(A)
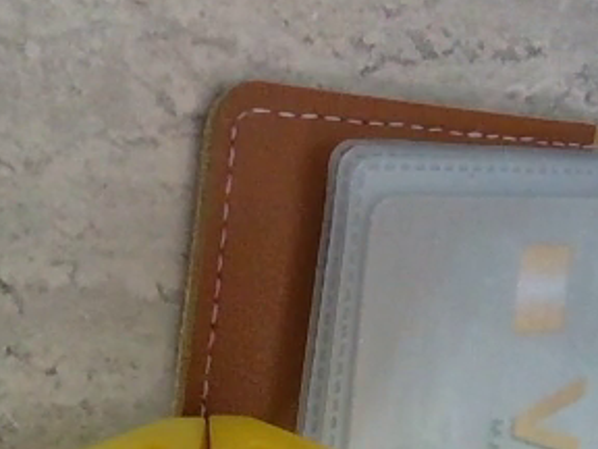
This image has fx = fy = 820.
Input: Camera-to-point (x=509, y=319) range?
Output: 10.5 centimetres
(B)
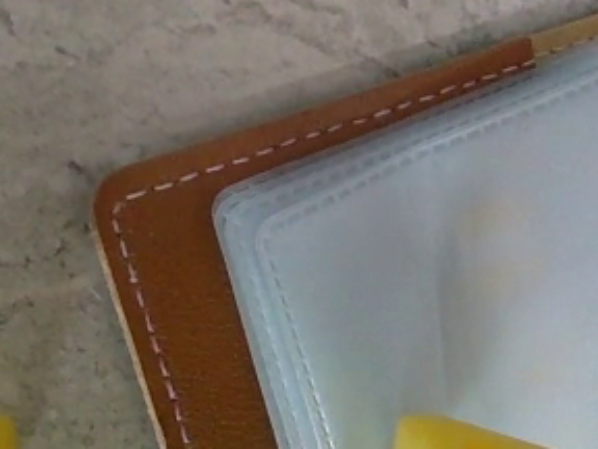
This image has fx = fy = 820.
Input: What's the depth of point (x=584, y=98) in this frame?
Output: 10.0 centimetres
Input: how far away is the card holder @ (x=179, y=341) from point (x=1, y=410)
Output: 2.2 centimetres
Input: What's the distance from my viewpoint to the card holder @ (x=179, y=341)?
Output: 9.3 centimetres
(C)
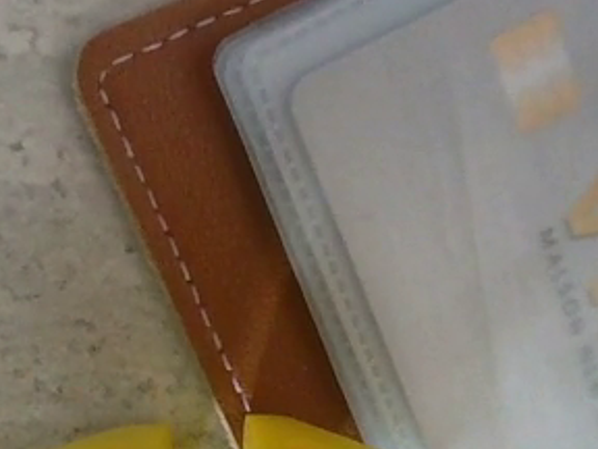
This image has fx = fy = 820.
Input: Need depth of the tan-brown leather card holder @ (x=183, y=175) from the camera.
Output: 8.4 centimetres
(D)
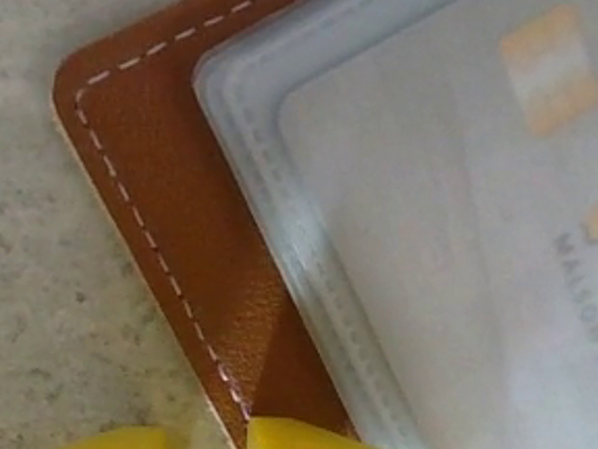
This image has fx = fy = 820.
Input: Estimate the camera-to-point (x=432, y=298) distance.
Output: 8.6 centimetres
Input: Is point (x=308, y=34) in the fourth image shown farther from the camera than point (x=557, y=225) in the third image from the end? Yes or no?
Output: No
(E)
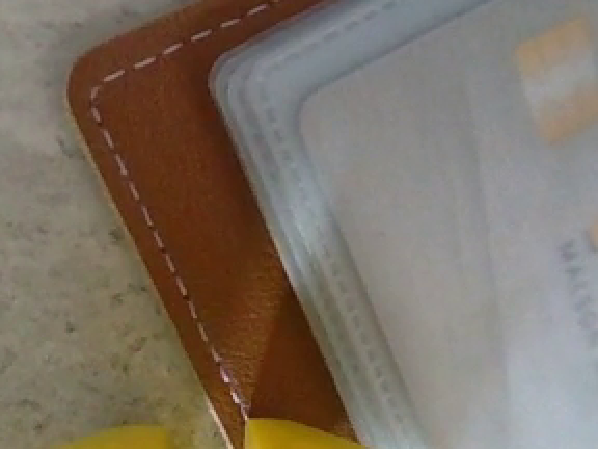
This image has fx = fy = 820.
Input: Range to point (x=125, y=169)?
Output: 8.0 centimetres
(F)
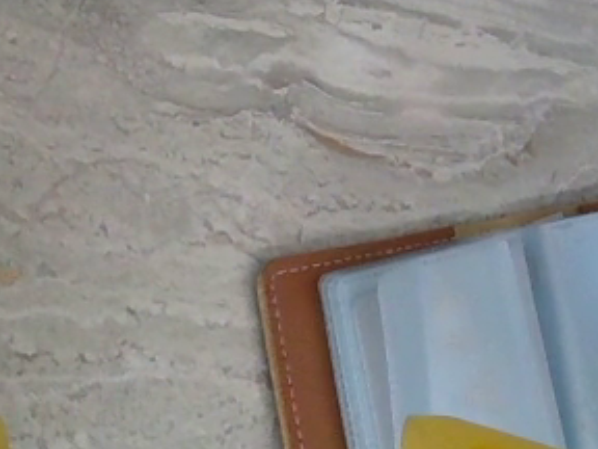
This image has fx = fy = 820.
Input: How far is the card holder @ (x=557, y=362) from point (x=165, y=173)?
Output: 11.3 centimetres
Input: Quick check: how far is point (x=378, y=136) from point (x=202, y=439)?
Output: 8.5 centimetres
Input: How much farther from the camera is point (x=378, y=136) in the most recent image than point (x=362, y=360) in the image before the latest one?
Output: 12.2 centimetres
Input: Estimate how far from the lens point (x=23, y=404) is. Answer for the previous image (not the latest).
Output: 8.6 centimetres
